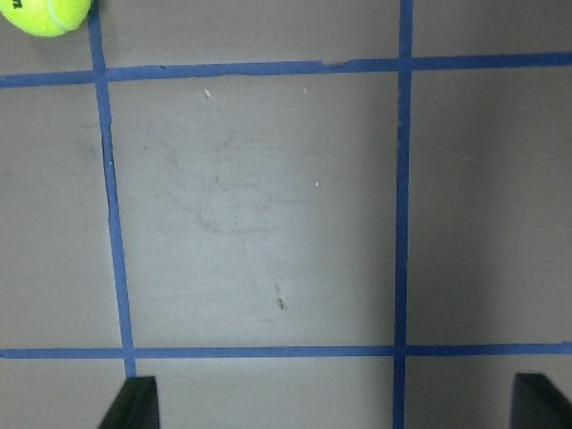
How far does the spot at (363, 126) lie from the point of view of this shot? Answer in a sentence. Answer: It's roughly 46.7cm from the lens.
How far do you reckon the spot at (418, 24) is from the spot at (363, 126)? Answer in a sentence. Answer: It's about 8.5cm.
How far back from the lens is the spot at (484, 216)? Answer in a sentence. Answer: It's about 47.5cm away.
Depth estimate for the spot at (265, 333), please. Answer in a sentence. Answer: It's roughly 50.5cm from the lens.
how far between the spot at (202, 9) and the spot at (484, 216)
Answer in a sentence. Answer: My estimate is 27.6cm.
Checking: how far is the spot at (202, 9) from my camera right now? Answer in a sentence. Answer: The spot at (202, 9) sits about 45.6cm away.
